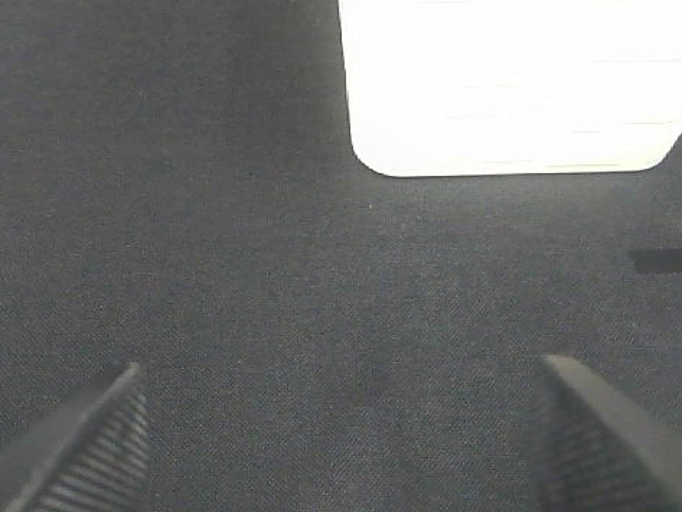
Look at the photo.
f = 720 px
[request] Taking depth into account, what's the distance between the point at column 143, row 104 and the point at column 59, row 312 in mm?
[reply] 178 mm
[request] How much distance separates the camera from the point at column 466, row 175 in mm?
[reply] 487 mm
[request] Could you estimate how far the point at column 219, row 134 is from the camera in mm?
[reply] 505 mm
